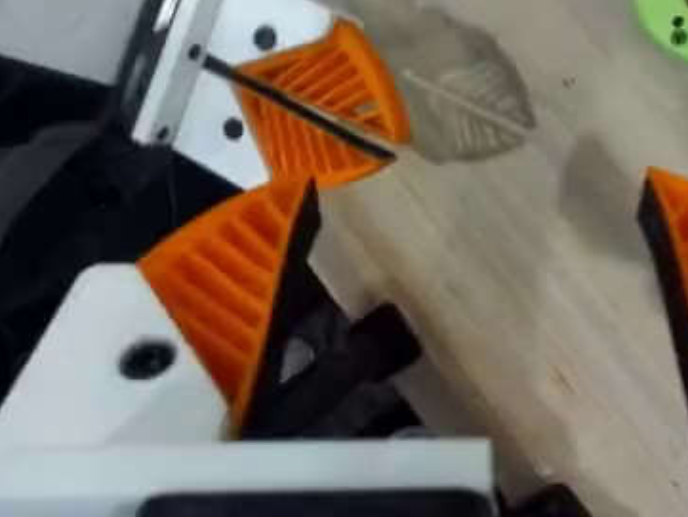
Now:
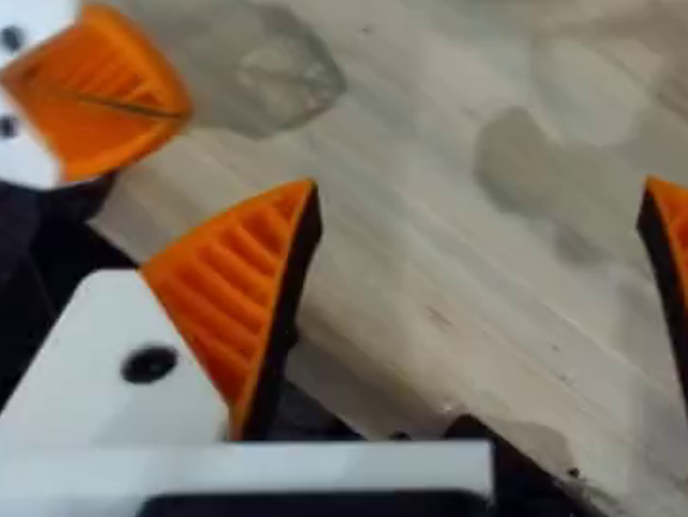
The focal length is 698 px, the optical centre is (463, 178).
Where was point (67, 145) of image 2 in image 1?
[286, 153]
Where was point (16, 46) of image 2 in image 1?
[266, 46]
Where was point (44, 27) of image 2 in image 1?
[296, 35]
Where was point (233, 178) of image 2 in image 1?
[396, 188]
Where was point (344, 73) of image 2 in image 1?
[534, 115]
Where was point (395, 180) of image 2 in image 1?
[554, 234]
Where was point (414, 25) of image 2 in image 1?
[616, 90]
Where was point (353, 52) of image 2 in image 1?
[546, 100]
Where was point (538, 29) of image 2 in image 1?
out of view
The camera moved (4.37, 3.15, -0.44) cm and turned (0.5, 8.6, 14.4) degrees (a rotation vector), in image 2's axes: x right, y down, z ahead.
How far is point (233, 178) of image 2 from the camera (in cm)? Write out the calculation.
Match in image 1: (396, 188)
Lens distortion: small
Without the rotation = (396, 188) rotated by (-0.5, -8.6, -14.4) degrees = (295, 224)
Shift in x = 295 − 233 = 62 px
Pixels from centre = 295 − 463 = -168 px
Depth = (focal length × move right − pixels from centre × move ahead) / shift = (698 × 4.37 − (-168) × (-0.44)) / 62 = (3050.26 − 73.92) / 62 = 2976.34 / 62 = 48.0 cm
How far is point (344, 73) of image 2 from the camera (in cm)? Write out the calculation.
Match in image 1: (534, 115)
Lens distortion: small
Without the rotation = (534, 115) rotated by (-0.5, -8.6, -14.4) degrees = (413, 119)
Shift in x = 413 − 344 = 69 px
Pixels from centre = 413 − 463 = -50 px
Depth = (focal length × move right − pixels from centre × move ahead) / shift = (698 × 4.37 − (-50) × (-0.44)) / 69 = (3050.26 − 22) / 69 = 3028.26 / 69 = 43.9 cm
